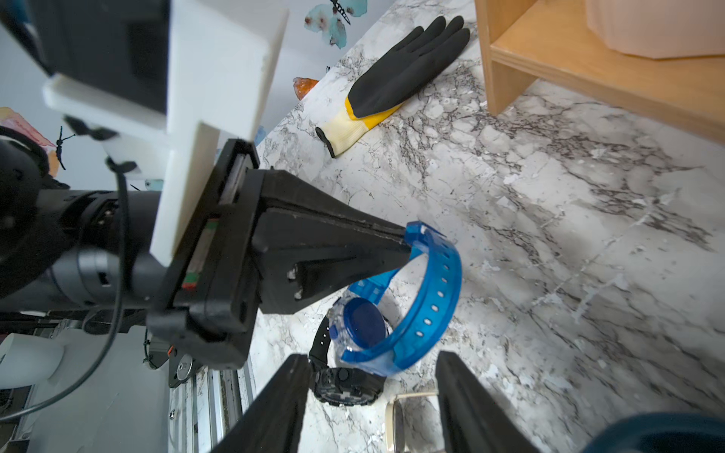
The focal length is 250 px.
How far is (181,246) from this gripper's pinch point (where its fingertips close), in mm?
83

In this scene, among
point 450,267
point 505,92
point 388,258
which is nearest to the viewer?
point 450,267

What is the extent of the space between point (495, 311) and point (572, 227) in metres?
0.09

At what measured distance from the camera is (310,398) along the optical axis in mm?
253

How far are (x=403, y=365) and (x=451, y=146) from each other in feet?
0.84

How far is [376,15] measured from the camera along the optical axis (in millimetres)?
563

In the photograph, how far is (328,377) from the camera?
19.6 centimetres

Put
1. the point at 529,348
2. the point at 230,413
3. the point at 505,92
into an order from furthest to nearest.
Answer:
the point at 230,413, the point at 505,92, the point at 529,348

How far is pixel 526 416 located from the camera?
17.1 cm

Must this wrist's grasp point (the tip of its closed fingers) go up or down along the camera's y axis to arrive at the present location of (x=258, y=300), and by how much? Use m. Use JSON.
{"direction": "up", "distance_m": 0.020}

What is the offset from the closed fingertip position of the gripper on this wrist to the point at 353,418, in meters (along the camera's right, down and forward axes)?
(-0.010, 0.110, 0.131)

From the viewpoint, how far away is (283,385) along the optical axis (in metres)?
0.07

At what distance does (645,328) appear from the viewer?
160 millimetres

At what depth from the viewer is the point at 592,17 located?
0.16 m

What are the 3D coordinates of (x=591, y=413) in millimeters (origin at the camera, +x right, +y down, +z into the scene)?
(142, 109, 157)

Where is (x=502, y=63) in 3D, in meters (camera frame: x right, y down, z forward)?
(0.129, -0.139, 0.235)

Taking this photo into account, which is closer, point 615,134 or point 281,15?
point 281,15

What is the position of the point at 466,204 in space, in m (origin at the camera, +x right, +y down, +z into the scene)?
(0.102, -0.019, 0.254)

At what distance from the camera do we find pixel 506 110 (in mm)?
274

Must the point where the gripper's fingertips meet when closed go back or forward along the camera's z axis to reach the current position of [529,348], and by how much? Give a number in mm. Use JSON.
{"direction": "forward", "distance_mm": 90}

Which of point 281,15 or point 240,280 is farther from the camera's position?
point 240,280

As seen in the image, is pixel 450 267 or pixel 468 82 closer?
pixel 450 267

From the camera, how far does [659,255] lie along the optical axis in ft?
0.56

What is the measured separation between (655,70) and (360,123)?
0.962ft

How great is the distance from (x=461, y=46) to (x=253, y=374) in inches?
18.33

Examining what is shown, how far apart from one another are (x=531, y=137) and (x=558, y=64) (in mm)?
80

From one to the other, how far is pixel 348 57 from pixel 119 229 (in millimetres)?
503
